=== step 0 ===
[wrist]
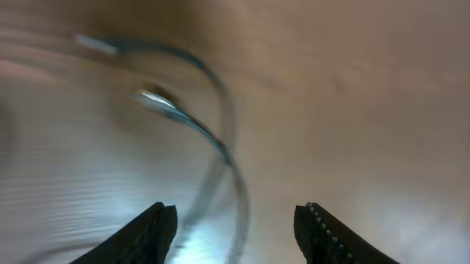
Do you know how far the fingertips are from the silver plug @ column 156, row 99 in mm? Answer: approx. 135 mm
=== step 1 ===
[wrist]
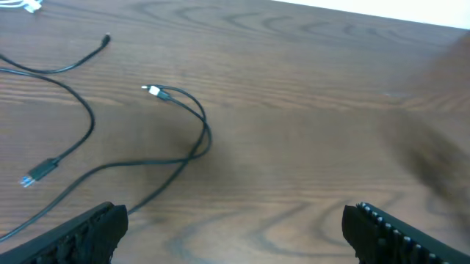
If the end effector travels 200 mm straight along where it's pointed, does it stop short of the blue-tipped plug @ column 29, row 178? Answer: nope
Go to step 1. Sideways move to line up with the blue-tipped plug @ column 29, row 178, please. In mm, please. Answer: 262 mm to the left
